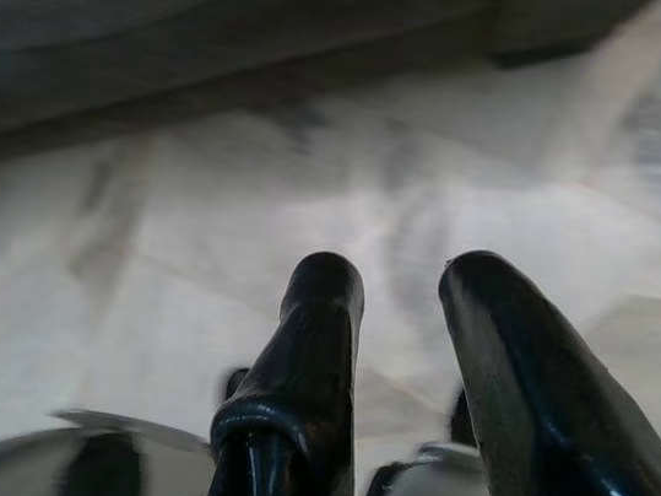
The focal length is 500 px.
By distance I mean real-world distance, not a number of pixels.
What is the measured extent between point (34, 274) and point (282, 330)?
2.940 ft

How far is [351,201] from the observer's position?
69.1cm

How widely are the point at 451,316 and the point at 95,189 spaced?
84.4 cm

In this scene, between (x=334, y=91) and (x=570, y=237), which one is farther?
(x=334, y=91)

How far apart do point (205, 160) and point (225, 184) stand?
5.7 cm

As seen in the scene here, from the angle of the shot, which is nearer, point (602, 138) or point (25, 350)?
point (602, 138)

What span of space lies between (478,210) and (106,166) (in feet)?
1.984

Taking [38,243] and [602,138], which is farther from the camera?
[38,243]

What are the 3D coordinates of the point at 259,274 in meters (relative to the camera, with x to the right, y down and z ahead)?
(-0.104, 0.038, 0.717)

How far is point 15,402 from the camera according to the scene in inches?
31.67

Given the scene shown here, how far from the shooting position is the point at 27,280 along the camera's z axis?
2.719 feet

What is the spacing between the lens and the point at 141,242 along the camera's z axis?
2.580 feet

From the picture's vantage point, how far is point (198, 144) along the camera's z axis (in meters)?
0.800

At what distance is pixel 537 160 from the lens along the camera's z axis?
2.076 feet

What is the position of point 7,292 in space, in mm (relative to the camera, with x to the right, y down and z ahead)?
(-550, 76, 836)

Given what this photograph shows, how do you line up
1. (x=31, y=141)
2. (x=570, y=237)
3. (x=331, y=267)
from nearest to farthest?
(x=331, y=267) < (x=570, y=237) < (x=31, y=141)

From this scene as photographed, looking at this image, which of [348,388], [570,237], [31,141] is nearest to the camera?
[348,388]

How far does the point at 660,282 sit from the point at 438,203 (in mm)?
266

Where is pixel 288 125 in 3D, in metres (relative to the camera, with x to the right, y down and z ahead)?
(-0.066, -0.191, 0.769)

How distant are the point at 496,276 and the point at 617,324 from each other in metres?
0.571

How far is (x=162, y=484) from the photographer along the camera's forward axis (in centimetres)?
36.2

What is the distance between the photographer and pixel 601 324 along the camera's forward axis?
1.868 ft

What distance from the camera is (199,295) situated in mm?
739
